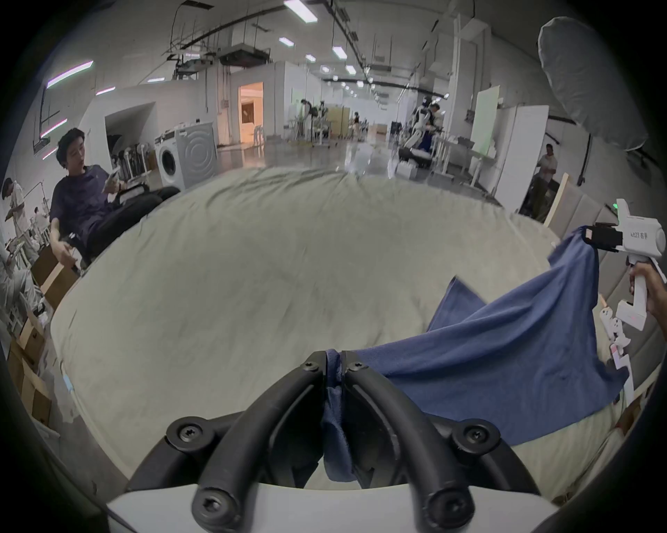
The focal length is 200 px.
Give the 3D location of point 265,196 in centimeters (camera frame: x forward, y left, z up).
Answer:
(60.2, 22.5, 23.4)

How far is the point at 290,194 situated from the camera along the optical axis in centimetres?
61.4

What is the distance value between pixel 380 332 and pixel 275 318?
5.89 inches

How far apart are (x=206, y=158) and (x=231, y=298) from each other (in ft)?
8.135

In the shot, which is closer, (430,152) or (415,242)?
(415,242)

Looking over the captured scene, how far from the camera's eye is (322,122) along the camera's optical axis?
5.208 m

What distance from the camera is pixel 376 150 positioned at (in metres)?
4.631

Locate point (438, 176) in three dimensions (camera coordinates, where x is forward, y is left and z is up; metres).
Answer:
(3.201, -2.007, 1.756)

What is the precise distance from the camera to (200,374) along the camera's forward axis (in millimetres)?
191

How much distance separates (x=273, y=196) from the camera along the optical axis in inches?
23.83

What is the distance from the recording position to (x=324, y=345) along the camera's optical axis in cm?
24.3

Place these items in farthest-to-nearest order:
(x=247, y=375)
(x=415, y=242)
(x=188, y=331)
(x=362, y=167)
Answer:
(x=362, y=167) > (x=415, y=242) > (x=188, y=331) > (x=247, y=375)

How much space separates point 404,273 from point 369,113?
24.987 ft

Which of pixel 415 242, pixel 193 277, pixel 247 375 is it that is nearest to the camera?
pixel 247 375

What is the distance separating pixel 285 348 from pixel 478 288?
1.227 ft

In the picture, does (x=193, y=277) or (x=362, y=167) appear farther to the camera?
(x=362, y=167)

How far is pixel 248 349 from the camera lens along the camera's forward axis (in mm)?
228

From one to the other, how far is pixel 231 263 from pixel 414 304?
1.108 ft

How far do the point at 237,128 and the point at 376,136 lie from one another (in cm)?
497.6

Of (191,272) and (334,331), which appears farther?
(191,272)

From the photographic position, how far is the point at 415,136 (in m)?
3.180

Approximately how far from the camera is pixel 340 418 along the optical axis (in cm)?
8.4

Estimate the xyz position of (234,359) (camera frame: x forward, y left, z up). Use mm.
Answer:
(216, 126, -118)
